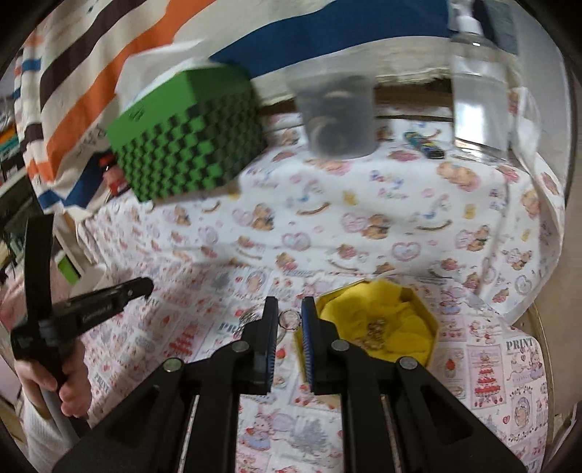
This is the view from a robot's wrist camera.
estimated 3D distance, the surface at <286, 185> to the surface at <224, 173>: 67 millimetres.
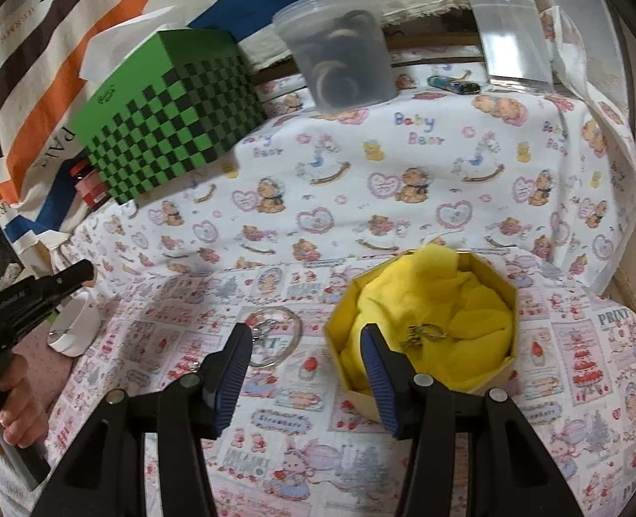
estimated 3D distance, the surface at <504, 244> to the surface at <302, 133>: 219 millimetres.
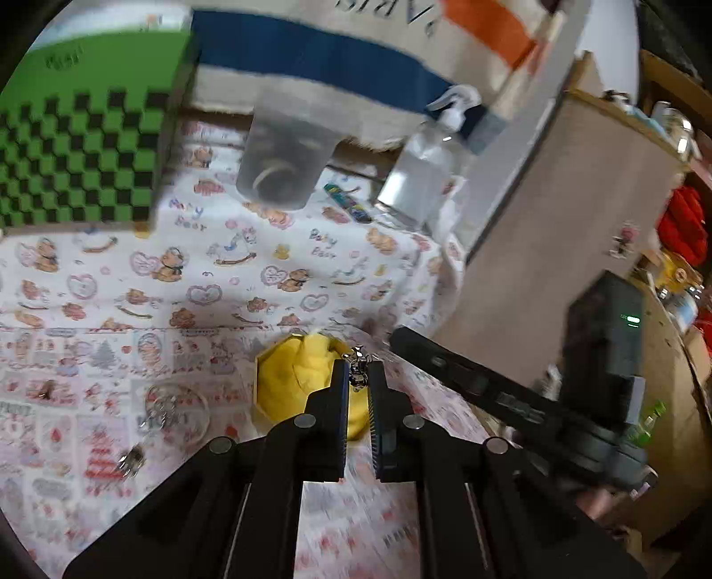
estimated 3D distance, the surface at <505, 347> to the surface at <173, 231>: 417 millimetres.
